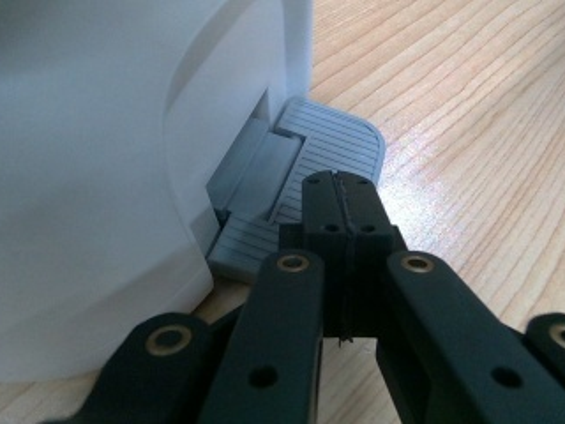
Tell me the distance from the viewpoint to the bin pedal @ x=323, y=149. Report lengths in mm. Somewhere near 127 mm.
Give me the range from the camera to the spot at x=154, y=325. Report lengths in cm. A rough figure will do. About 6 cm from the camera.
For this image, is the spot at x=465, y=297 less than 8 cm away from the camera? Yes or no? Yes.
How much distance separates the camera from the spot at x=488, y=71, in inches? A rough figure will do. Roughly 6 in.
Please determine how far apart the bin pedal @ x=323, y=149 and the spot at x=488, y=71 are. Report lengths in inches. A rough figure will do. It comes to 4 in.
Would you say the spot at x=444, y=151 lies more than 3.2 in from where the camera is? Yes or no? Yes.
